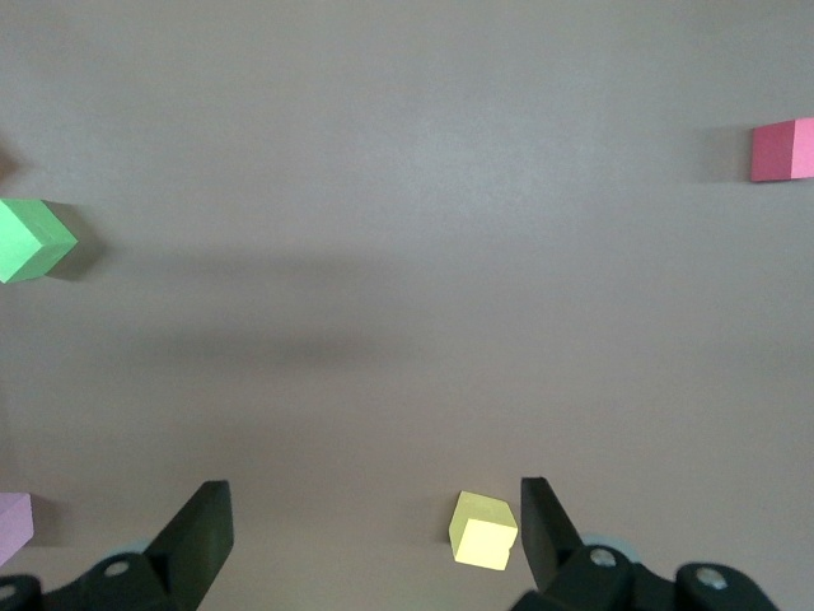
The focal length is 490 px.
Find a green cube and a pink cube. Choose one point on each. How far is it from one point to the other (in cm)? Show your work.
Green cube: pixel (34, 241), depth ≈ 48.7 cm
Pink cube: pixel (781, 145), depth ≈ 51.6 cm
Gap in the image plane ≈ 77.5 cm
Depth gap = 51.6 - 48.7 = 2.9 cm
Total distance = √(gap in the image plane² + depth gap²) = √(77.5² + 2.9²) = 77.6 cm
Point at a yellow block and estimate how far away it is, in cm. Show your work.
Position in the image: (481, 527)
Edge pixels: (474, 565), (491, 498)
Span in pixels = √((491 - 474)² + (565 - 498)²) = 69 px
Real span ≈ 7.9 cm
Depth = focal length × real span / span in pixels = 490 × 7.9 / 69 = 56.1 cm
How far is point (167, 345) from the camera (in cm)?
57.4
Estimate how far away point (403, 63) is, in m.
0.525
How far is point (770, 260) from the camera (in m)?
0.581
